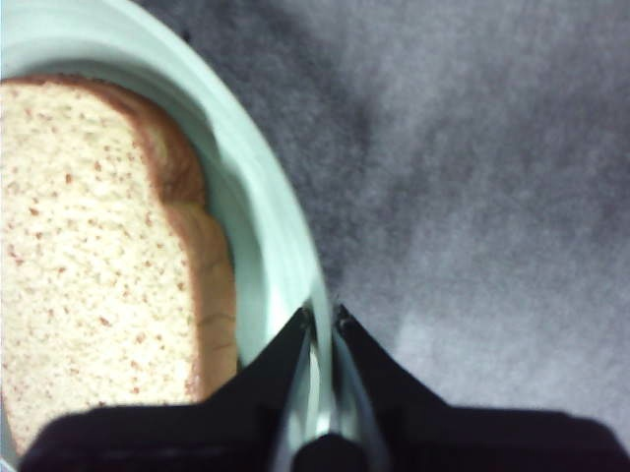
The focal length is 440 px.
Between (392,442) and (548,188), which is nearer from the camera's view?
(392,442)

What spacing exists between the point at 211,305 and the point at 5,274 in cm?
8.1

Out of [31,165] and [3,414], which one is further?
[3,414]

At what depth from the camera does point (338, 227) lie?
13.5cm

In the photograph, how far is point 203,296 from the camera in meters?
0.131

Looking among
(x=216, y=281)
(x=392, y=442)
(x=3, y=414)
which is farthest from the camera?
(x=3, y=414)

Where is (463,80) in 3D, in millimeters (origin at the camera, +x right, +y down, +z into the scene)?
(36, -39, 113)

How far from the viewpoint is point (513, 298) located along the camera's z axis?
0.417ft

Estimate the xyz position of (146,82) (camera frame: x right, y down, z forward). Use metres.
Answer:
(-0.052, -0.045, 0.131)

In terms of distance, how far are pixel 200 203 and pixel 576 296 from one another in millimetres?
111

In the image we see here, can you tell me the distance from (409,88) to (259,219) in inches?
2.26

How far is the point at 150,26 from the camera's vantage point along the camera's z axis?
11.0cm

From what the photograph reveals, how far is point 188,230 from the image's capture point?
0.414 ft

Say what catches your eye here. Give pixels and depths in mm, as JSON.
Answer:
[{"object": "bread", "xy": [90, 247], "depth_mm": 138}]

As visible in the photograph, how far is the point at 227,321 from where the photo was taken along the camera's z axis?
0.141 m

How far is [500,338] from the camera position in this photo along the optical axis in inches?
5.20

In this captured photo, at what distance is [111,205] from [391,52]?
0.296ft

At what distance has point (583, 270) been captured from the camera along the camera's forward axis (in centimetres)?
11.9
